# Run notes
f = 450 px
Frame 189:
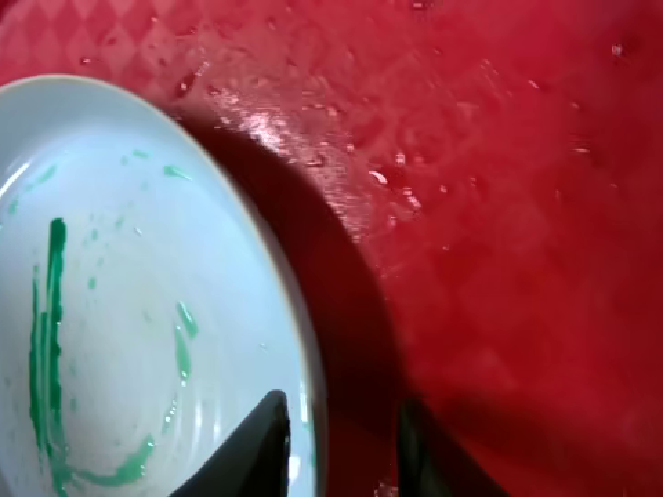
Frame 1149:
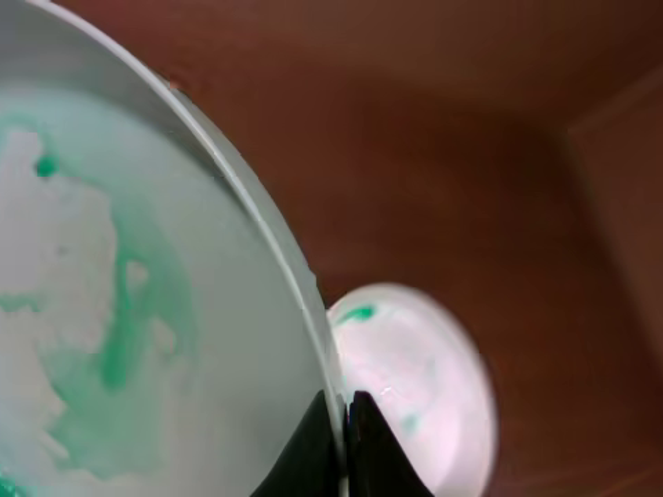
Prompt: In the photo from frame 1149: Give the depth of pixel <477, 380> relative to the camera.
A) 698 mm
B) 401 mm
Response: B) 401 mm

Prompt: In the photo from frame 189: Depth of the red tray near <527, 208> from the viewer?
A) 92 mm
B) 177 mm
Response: A) 92 mm

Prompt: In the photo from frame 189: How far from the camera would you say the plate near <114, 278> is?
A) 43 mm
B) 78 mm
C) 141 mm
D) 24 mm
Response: C) 141 mm

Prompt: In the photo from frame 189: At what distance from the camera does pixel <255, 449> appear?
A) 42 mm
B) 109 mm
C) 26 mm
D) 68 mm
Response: D) 68 mm

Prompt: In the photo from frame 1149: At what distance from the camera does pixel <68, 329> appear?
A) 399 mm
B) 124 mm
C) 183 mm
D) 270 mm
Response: B) 124 mm

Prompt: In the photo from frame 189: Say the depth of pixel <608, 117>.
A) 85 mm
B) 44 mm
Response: A) 85 mm

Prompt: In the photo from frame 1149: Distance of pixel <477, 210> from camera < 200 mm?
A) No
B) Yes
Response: A) No

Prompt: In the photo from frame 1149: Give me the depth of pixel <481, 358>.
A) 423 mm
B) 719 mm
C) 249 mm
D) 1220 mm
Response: A) 423 mm

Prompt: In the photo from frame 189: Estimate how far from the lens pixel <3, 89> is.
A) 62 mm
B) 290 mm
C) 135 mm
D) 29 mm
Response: C) 135 mm

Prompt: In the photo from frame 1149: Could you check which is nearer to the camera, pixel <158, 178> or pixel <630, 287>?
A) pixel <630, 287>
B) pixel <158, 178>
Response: B) pixel <158, 178>

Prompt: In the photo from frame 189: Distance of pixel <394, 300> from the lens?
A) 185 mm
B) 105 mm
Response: B) 105 mm

